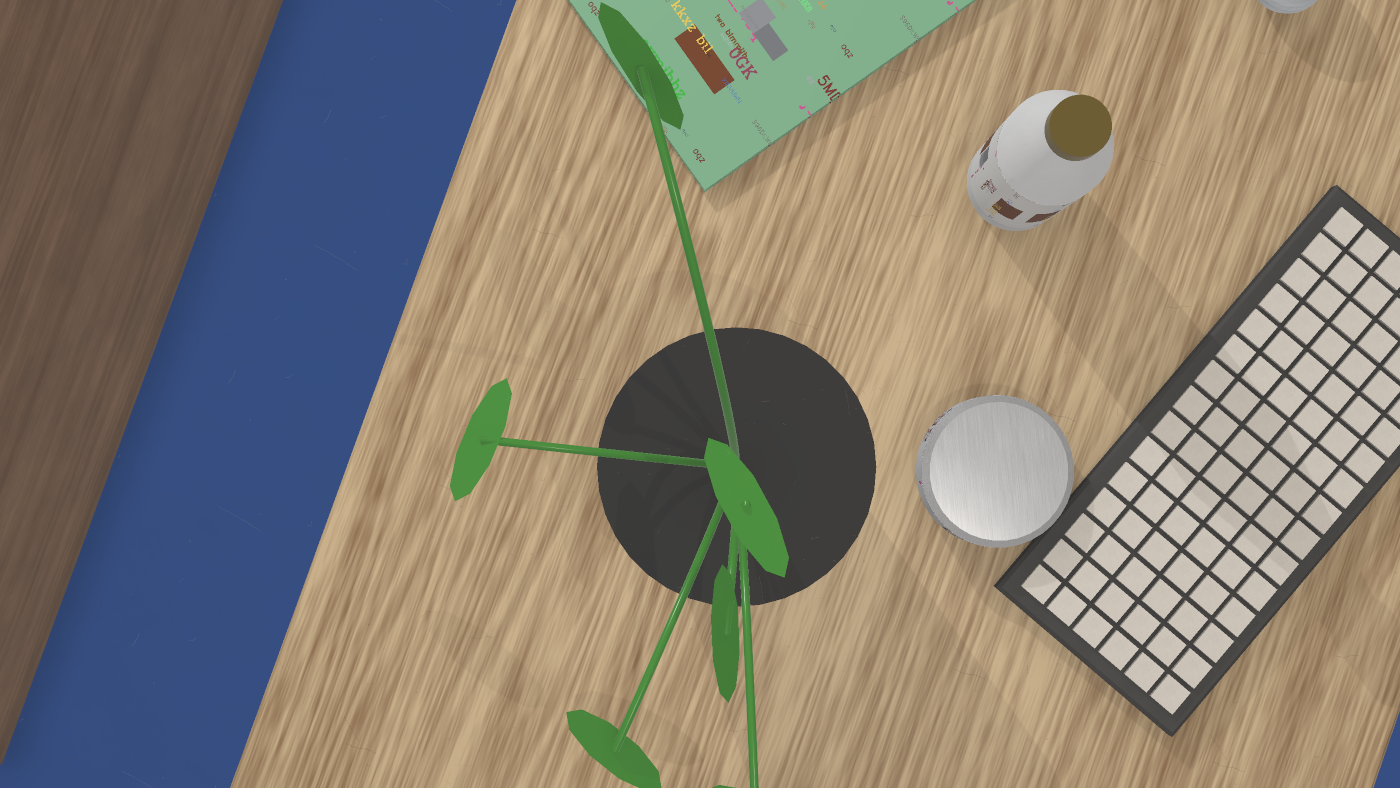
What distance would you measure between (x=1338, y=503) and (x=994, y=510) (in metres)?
0.199

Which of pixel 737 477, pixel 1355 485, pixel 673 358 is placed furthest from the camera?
pixel 1355 485

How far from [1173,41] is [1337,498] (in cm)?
27.8

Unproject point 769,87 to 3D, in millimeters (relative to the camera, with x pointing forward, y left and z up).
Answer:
(1056, -40, 176)

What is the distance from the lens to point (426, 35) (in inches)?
69.37

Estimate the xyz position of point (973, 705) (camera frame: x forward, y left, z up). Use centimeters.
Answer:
(105.4, -15.6, -17.8)

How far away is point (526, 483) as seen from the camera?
41.66 inches

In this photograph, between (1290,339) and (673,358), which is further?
(1290,339)

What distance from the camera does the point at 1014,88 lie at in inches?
41.98

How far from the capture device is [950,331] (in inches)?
41.79

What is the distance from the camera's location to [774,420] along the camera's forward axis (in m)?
0.933

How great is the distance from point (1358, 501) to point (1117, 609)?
0.493 ft

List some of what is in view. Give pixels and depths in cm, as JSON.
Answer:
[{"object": "can", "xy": [995, 471], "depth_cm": 102.4}, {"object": "bottle", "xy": [1041, 159], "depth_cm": 91.3}]

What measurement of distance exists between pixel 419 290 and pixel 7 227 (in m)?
0.426

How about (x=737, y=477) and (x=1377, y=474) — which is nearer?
(x=737, y=477)

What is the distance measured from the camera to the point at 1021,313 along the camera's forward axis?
1.062m

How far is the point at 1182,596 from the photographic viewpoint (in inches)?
41.04

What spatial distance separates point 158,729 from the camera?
1739 millimetres
